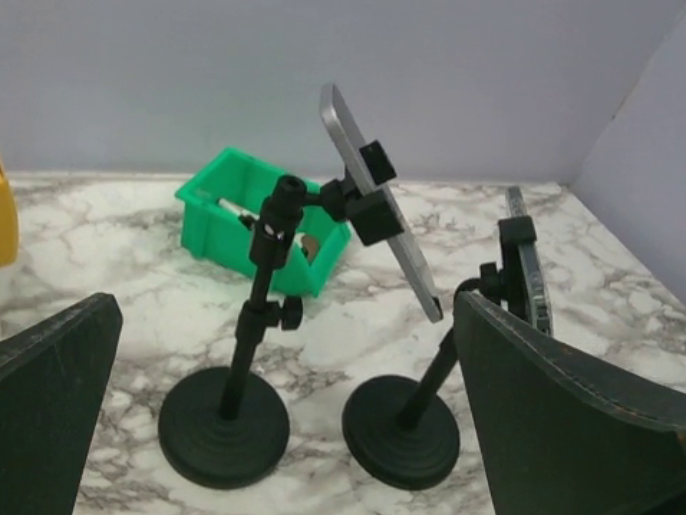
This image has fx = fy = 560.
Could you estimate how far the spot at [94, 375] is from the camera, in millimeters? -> around 129 mm
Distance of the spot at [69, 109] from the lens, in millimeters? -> around 629 mm
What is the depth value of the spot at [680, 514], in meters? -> around 0.065 m
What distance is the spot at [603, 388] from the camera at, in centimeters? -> around 8.7 cm
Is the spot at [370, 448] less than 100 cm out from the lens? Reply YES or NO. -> YES
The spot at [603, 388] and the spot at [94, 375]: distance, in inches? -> around 4.2 in
